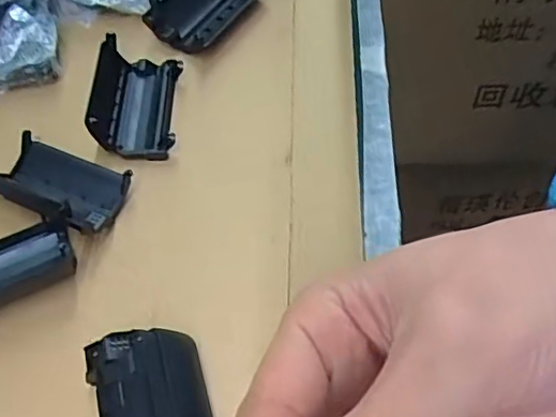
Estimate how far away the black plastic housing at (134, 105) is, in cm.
33.6
